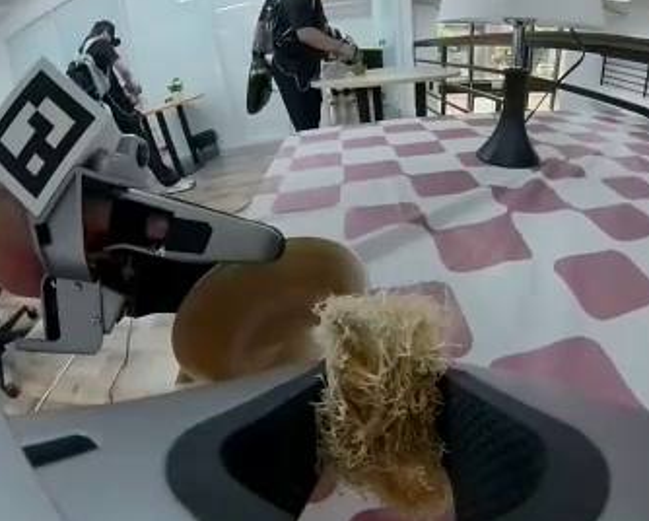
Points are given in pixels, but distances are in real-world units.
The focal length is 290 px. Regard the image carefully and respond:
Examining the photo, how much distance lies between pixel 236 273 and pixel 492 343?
0.18m

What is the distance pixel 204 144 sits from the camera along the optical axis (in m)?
3.35

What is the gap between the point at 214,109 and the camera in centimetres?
329.5

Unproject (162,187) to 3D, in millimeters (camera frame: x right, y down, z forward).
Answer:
(-1557, -646, 2671)

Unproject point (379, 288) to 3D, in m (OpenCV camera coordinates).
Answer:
(0.043, 0.023, 0.232)

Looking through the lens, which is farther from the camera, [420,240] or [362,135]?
[362,135]

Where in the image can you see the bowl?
(263, 310)

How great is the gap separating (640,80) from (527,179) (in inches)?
338.13

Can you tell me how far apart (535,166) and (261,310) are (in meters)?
0.40

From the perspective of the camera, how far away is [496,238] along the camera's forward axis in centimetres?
24.0

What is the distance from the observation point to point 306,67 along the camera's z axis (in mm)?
1700

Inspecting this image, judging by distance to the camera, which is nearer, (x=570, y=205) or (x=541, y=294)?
(x=541, y=294)

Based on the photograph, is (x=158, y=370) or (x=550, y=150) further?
(x=158, y=370)

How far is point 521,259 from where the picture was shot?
21.2 cm

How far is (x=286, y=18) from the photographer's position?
1.52 m

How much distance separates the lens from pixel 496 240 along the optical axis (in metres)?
0.24

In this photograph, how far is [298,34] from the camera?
152.5cm

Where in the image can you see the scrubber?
(381, 395)

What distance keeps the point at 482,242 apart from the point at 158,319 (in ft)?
4.96
